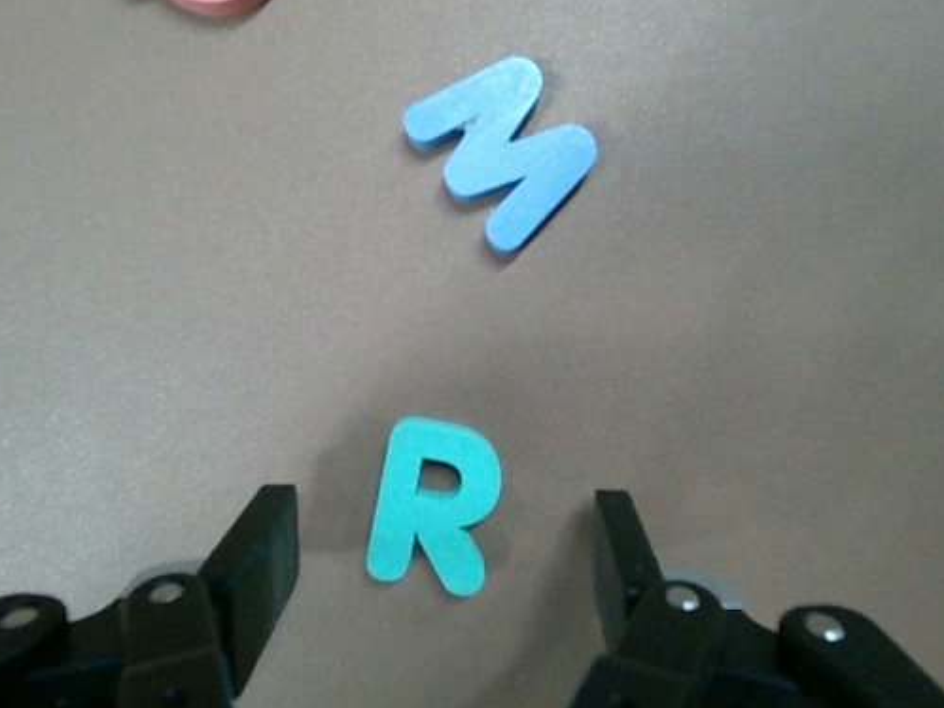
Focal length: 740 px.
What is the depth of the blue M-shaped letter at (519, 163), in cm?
16.1
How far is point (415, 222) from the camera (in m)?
0.164
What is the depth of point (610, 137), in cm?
16.6
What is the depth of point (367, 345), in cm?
16.2
